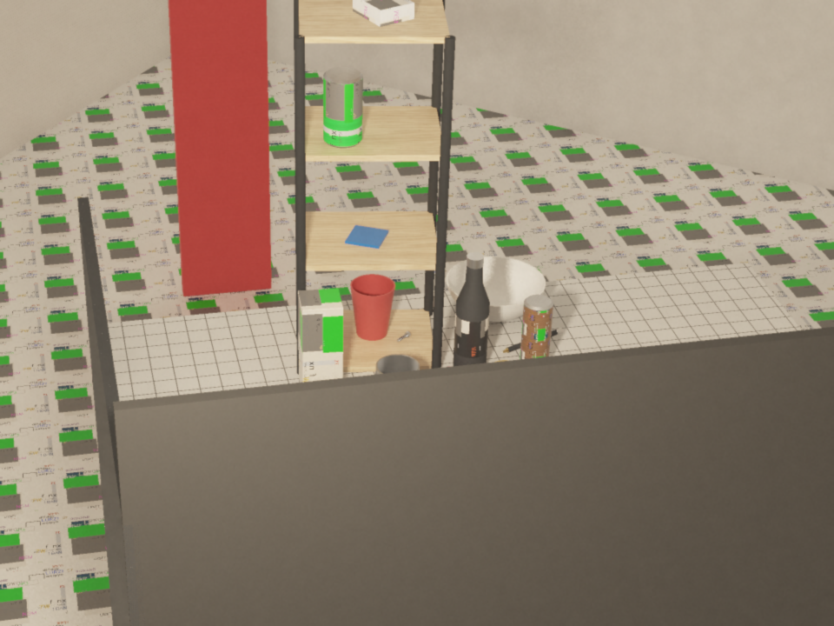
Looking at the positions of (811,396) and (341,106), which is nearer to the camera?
(811,396)

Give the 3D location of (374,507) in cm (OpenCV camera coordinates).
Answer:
(-5.8, 26.6, 233.4)

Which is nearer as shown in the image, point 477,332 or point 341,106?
point 341,106

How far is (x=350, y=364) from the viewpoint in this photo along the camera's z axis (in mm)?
3057

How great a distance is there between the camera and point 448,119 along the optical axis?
9.191 ft

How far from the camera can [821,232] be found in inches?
218.56

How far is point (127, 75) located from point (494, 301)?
11.402 ft

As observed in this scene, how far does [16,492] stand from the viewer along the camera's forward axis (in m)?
4.251

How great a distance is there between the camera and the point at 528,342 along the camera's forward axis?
3.046 m

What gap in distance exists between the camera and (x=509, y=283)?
3299 millimetres

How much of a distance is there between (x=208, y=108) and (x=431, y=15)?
206.5cm

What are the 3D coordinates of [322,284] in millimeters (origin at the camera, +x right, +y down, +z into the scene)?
(-286, -86, 5170)

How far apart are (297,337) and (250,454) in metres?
0.778

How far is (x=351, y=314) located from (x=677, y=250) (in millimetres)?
2416

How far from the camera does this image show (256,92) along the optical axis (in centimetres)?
479.5

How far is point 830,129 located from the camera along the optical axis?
18.769 feet

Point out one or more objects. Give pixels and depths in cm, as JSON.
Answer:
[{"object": "bottle", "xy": [472, 316], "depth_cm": 298.8}, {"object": "cup", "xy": [372, 305], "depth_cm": 307.7}]

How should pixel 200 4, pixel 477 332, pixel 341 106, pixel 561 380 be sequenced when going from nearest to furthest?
pixel 561 380 < pixel 341 106 < pixel 477 332 < pixel 200 4
